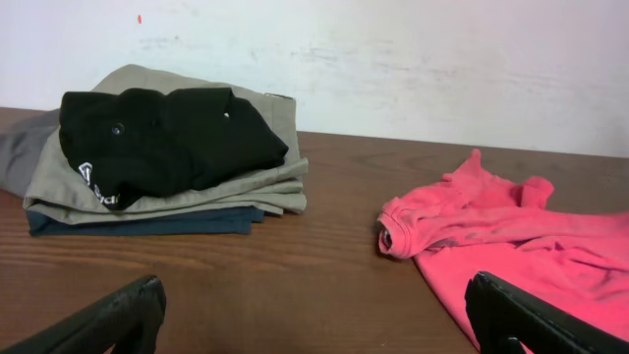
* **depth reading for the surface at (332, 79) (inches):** 22.5
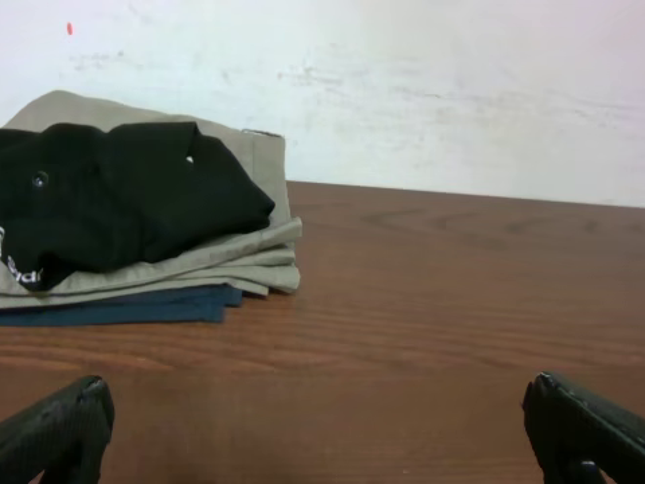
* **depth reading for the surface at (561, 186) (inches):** 26.5
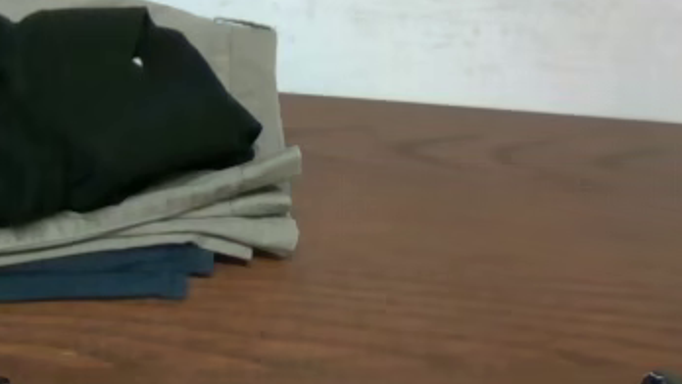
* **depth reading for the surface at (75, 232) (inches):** 13.3
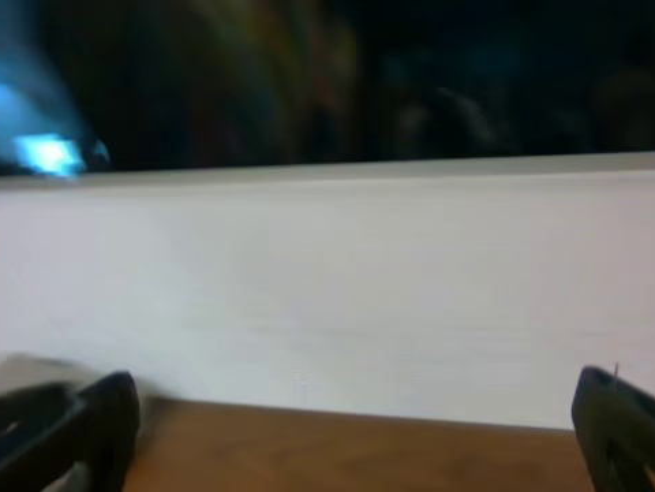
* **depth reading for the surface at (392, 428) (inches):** 24.6
